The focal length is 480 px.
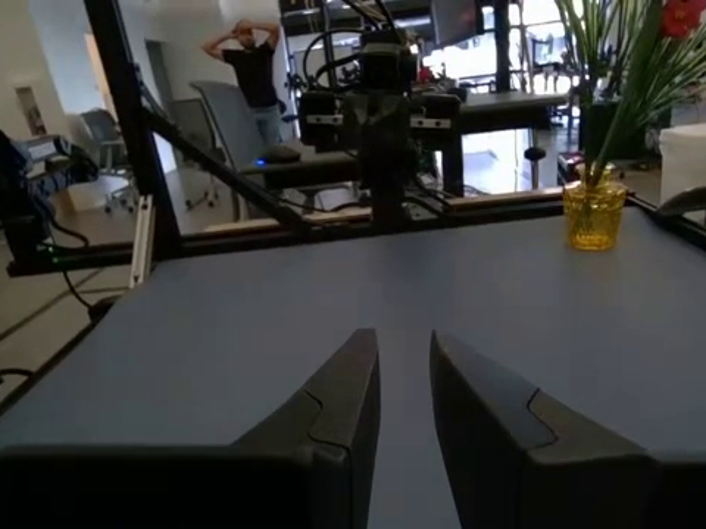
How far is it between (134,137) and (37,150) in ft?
0.81

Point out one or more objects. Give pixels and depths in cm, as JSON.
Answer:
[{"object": "gold vase", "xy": [594, 213], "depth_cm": 58.2}]

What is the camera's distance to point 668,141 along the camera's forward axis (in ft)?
8.69

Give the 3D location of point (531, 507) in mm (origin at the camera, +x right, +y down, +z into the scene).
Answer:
(21, 29, 55)

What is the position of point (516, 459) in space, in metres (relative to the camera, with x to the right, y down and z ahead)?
(0.020, 0.024, 0.059)

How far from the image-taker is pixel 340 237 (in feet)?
2.50

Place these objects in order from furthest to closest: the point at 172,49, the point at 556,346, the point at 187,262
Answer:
the point at 172,49
the point at 187,262
the point at 556,346

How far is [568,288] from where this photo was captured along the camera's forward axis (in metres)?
0.51

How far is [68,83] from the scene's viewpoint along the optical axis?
4.78 metres

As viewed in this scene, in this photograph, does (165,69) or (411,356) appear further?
(165,69)

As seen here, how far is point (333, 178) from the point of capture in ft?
3.75

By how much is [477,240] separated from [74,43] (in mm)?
5509

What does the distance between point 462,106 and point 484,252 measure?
1.912 feet

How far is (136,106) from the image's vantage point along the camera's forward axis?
696 millimetres

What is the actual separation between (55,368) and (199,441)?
23.5 centimetres

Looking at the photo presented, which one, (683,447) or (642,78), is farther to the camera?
(642,78)

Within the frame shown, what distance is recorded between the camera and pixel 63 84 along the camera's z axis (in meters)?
4.74

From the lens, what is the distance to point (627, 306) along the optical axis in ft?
1.50
